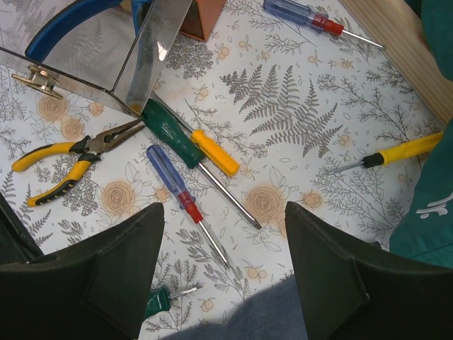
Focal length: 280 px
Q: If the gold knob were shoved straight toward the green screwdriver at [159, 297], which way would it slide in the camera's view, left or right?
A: Right
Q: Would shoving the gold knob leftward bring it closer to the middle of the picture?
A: No
